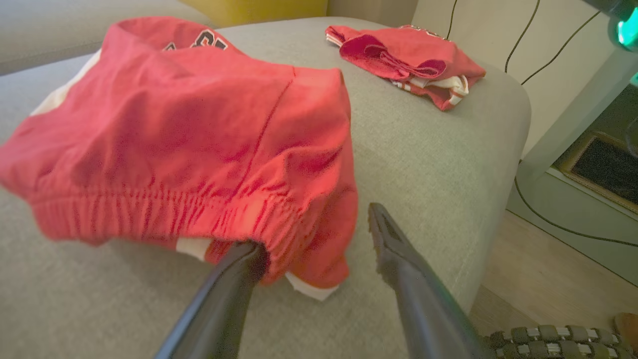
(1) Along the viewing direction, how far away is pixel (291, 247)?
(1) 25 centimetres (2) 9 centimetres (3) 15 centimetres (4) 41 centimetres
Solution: (2)
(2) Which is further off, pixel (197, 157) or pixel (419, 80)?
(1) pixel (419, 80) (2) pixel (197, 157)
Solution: (1)
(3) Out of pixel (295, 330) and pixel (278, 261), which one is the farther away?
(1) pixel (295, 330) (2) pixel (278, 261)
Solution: (1)
